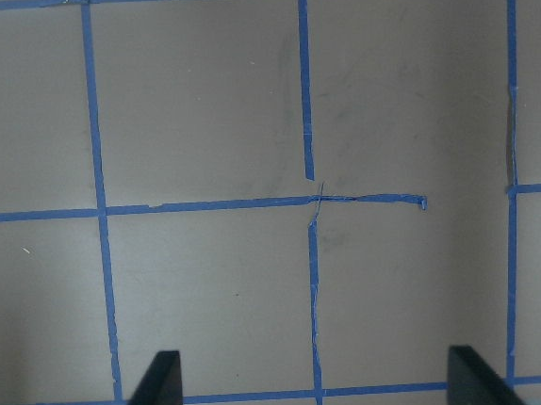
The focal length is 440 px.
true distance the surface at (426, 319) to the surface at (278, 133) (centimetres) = 28.2
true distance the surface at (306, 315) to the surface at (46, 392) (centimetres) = 32.8
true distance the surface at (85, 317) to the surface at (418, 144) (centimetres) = 43.8
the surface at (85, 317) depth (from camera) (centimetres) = 52.1
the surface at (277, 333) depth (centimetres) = 52.2
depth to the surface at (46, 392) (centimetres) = 53.2
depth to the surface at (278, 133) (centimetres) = 49.6
